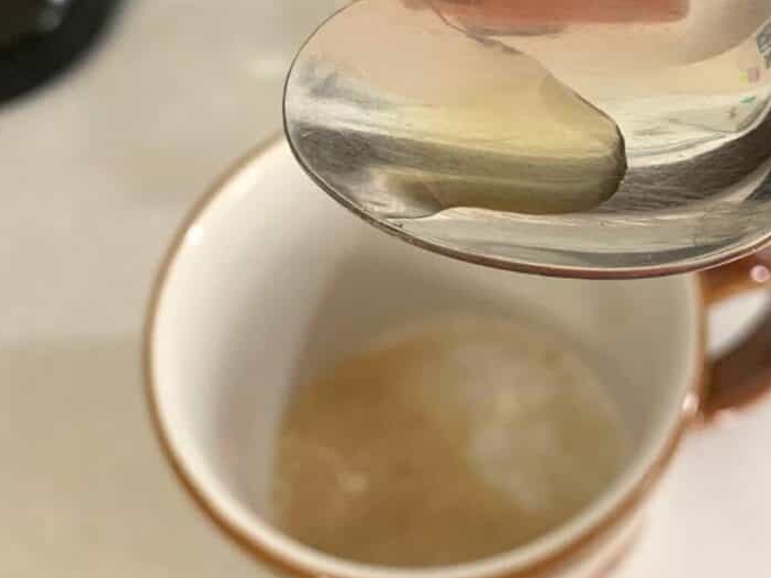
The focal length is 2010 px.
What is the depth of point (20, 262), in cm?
37.9
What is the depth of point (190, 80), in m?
0.408
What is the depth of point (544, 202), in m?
0.266
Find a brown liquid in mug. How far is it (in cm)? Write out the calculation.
Location: (446, 443)
Endpoints: (274, 484), (614, 406)
Size in pixels = sqrt((614 - 274)^2 + (484 - 406)^2) = 349 px
Real size ≈ 6.2 cm
Distance from the camera = focal length * real size / size in pixels = 2010 * 6.2 / 349 = 35.7 cm
